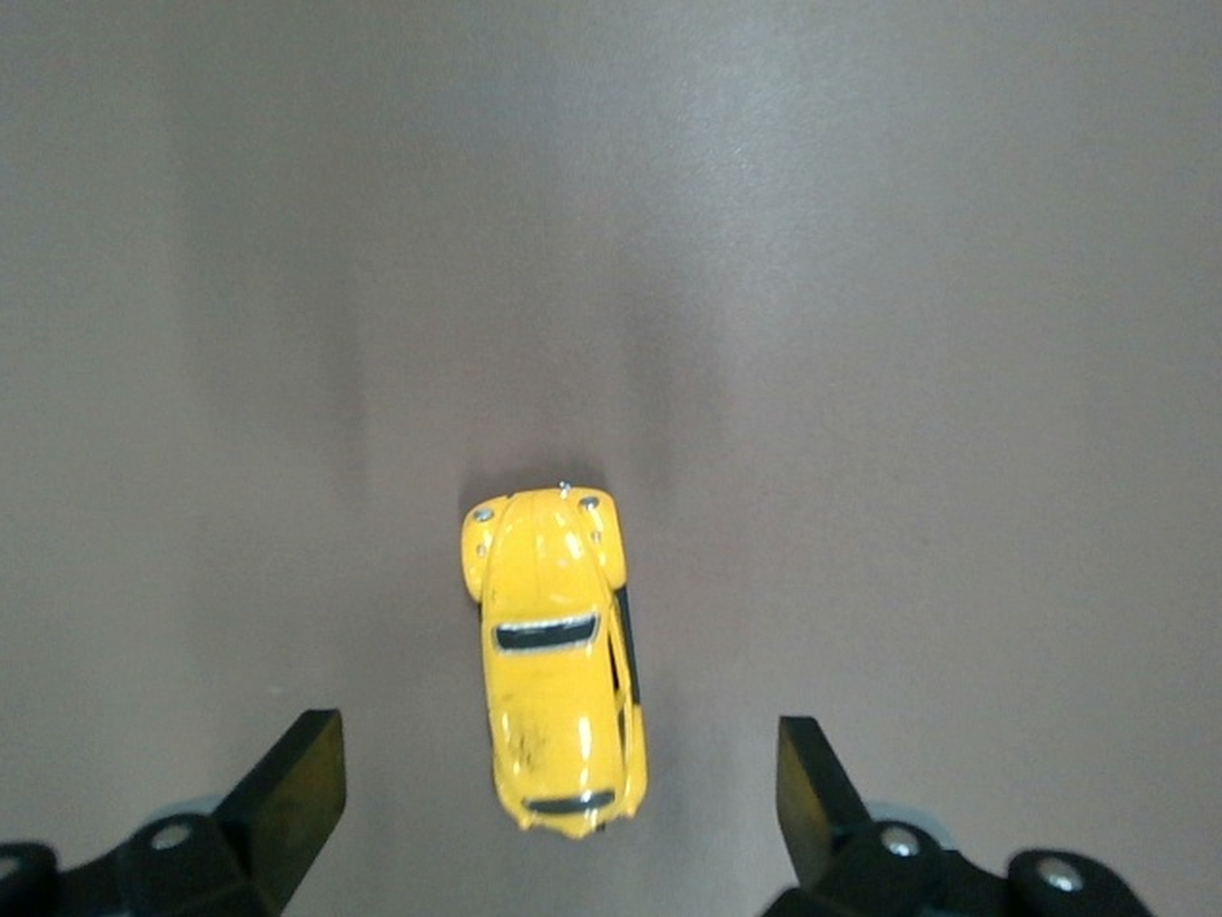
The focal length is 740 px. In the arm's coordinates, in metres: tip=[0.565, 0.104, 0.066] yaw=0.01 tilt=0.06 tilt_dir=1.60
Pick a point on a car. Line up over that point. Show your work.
Car: pixel (545, 568)
Spot straight below the gripper: (575, 673)
Offset right in the picture ≈ -0.008 m
Offset up in the picture ≈ 0.028 m
Picture right, in the arm's axes = (cos(yaw), sin(yaw)) = (cos(0.01), sin(0.01)) = (1.000, 0.010)
Picture up, in the arm's axes = (-sin(yaw), cos(yaw)) = (-0.010, 1.000)
Move = offset right · picture right + offset up · picture up = -0.008 · (1.000, 0.010) + 0.028 · (-0.010, 1.000) = (-0.008, 0.028) m
Goal = tip + move = (0.565, 0.104) + (-0.008, 0.028) = (0.557, 0.132) m
Distance to move = √((-0.008)² + 0.028²) = 0.029 m
Lined up before moving (within 0.02 m)? 0.029 ≥ 0.02, so no
